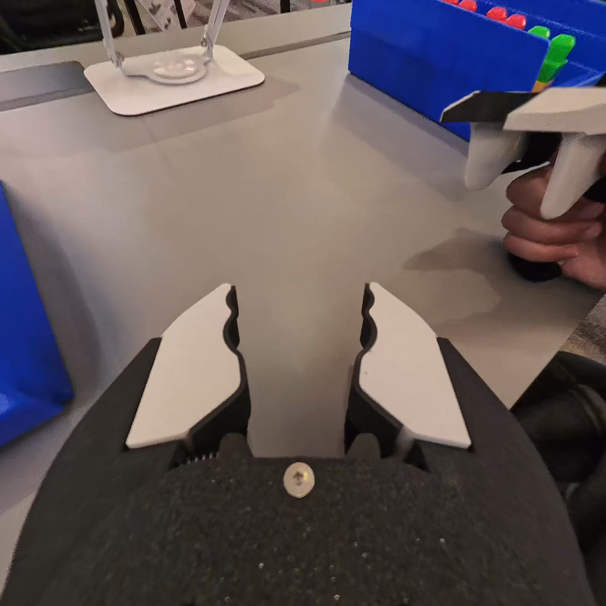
1. Tell me whether the spot at pixel [34, 8] is closer to the camera than the spot at pixel [96, 254]. Write 1 for yes and 0 for no.
0
2. Which is nearer to the camera, would you say: the spot at pixel [455, 281] or the spot at pixel [223, 400]? Tell me briefly.
Closer: the spot at pixel [223, 400]
3. The spot at pixel [339, 323] vs the spot at pixel [462, 268]: is the first one nearer the camera? Write 1 for yes and 0 for no.
1
4. What's the camera's distance to the spot at pixel [322, 206]? No need to be exact. Tell me briefly.
Close to 26 cm.
5. I'm wondering how far the spot at pixel [223, 400] is from the spot at pixel [339, 323]. No need to be exact. Answer in a sentence.
My estimate is 14 cm.
6. How far apart, point to point, are the spot at pixel [34, 8] and the spot at pixel [462, 268]? No need to be exact. Tell me briefly.
About 192 cm apart.
